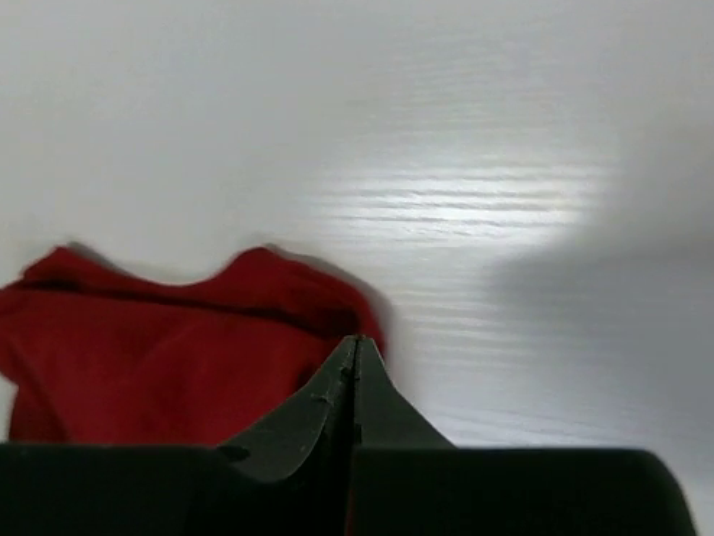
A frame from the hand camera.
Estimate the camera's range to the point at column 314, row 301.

21.6 cm

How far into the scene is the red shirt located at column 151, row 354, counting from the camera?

24.2 cm

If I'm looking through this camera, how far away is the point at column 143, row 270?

27.9 cm

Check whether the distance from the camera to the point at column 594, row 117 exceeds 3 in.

yes

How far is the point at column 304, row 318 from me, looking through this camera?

22.0 cm

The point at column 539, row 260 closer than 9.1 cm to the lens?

no

